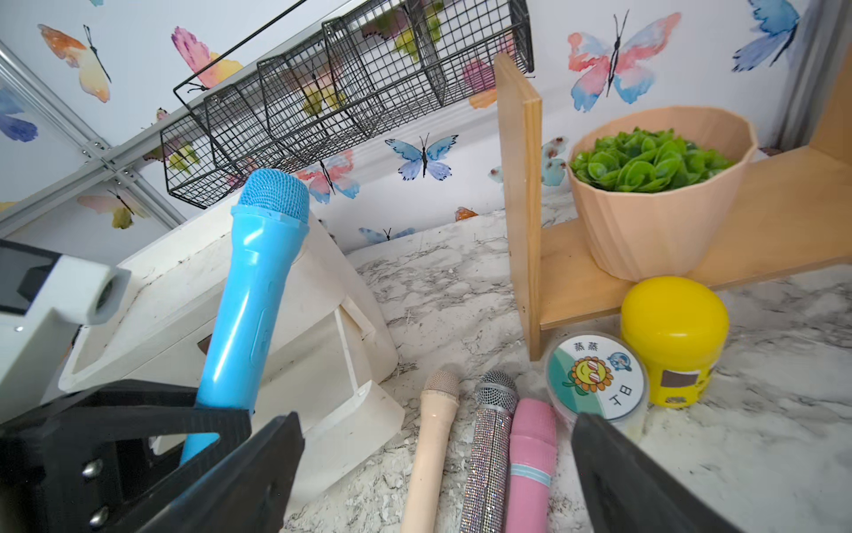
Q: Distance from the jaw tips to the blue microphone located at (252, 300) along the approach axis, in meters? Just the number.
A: 0.097
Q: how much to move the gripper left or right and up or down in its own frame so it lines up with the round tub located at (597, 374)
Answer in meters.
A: 0.152 right, 0.116 down
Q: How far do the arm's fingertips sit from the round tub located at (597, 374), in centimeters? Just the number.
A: 23.6
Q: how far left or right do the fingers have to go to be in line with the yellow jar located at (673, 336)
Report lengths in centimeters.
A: 19.8 right
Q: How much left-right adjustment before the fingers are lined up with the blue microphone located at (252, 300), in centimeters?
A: 11.4 left
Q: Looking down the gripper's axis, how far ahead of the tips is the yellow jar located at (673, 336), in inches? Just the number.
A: 5.2
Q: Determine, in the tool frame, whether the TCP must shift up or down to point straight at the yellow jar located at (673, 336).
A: down
